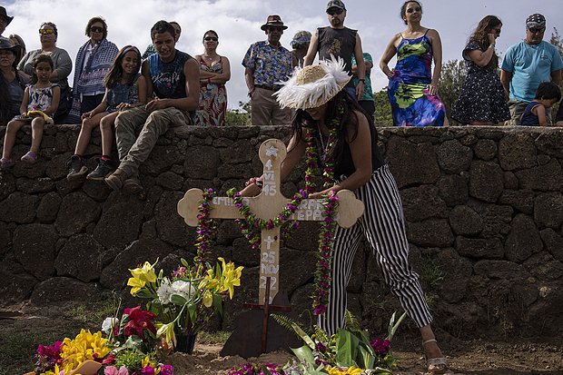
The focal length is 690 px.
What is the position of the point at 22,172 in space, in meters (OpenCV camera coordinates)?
(-2.55, -0.15, 6.80)

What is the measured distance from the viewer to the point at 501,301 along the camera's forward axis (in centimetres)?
574

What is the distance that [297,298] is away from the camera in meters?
6.00

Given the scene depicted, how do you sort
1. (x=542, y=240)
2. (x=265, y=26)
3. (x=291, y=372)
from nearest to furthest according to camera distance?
(x=291, y=372)
(x=542, y=240)
(x=265, y=26)

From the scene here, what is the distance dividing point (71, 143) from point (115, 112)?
62 cm

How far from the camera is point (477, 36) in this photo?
6.63m

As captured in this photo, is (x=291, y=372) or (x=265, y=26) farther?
(x=265, y=26)

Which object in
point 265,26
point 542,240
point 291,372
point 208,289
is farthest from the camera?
point 265,26

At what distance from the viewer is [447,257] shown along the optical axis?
5.88 meters

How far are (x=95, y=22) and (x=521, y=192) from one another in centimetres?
458

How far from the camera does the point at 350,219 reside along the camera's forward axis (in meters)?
3.93

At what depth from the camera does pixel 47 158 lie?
6.77 metres

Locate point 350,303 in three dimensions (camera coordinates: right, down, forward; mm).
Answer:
(591, 989, 5883)

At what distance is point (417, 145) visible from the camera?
237 inches

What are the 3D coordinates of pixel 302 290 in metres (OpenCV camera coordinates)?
(0.19, 0.89, 6.01)

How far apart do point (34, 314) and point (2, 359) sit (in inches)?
51.8

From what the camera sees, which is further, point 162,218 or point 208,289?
point 162,218

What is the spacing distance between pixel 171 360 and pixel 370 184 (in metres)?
1.65

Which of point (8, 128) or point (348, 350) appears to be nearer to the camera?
point (348, 350)

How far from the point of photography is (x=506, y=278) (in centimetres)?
579

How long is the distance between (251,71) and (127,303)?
9.04 ft

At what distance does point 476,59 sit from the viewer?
659cm

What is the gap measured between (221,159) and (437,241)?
205 cm
